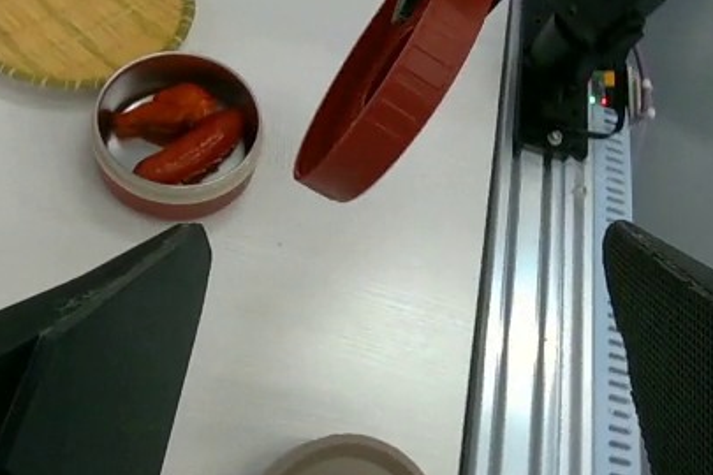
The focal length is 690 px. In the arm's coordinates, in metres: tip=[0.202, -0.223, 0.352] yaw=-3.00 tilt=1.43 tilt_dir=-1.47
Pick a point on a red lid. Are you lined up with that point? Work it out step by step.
Red lid: pixel (398, 71)
Spot straight below the gripper: (267, 460)
Offset right in the image ≈ 0.009 m
Offset up in the image ≈ 0.078 m
Image right, in the arm's axes = (cos(yaw), sin(yaw)) = (cos(-3.00), sin(-3.00)) = (-0.990, -0.141)
Image up, in the arm's axes = (-sin(yaw), cos(yaw)) = (0.141, -0.990)
Move = offset right × image right + offset up × image up = 0.009 × (-0.990, -0.141) + 0.078 × (0.141, -0.990) = (0.002, -0.078) m
Goal = tip + move = (0.202, -0.223) + (0.002, -0.078) = (0.204, -0.301) m
Length of the move = √(0.002² + (-0.078)²) = 0.078 m
Lined up (within 0.02 m)? 0.078 ≥ 0.02, so no
